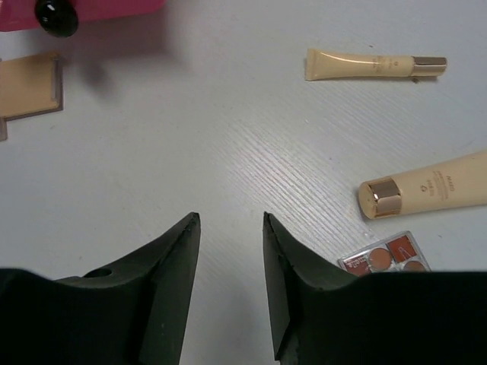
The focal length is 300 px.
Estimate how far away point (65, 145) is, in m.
0.31
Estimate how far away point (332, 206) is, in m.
0.27
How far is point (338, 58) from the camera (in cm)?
28.6
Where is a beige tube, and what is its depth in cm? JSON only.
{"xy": [455, 182], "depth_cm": 23.9}
